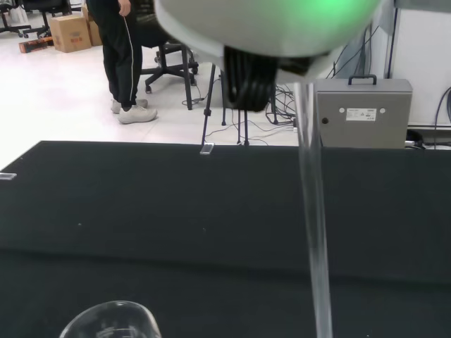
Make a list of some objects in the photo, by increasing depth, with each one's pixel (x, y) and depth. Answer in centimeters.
- clear glass cup: [117, 319]; 33.4 cm
- black tripod: [207, 113]; 194.6 cm
- gray metal box: [364, 113]; 215.0 cm
- black office chair: [151, 34]; 297.3 cm
- cardboard box: [70, 34]; 478.0 cm
- cardboard box: [29, 46]; 491.8 cm

